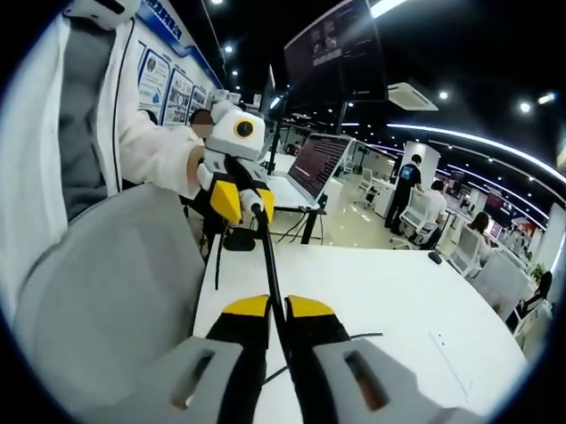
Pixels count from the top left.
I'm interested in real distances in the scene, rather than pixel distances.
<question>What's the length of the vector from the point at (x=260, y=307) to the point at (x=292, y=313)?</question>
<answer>1.7 centimeters.</answer>
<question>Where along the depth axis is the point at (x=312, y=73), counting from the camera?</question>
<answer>56.7 centimeters.</answer>
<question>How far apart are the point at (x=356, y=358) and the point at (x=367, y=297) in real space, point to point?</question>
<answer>48.8 centimeters.</answer>
